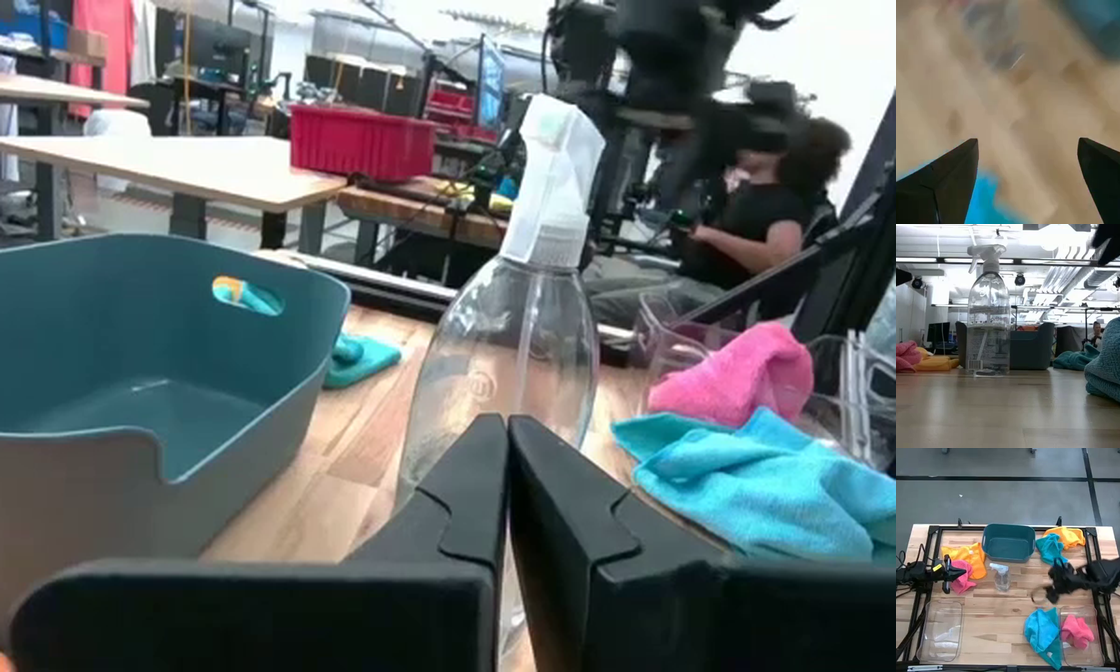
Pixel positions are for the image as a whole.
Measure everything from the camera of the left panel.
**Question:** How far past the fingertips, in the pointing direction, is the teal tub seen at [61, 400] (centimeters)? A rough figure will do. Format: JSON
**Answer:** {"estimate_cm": 27}

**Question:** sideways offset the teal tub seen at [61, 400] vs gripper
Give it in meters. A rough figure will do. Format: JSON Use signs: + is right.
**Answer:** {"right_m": -0.28}

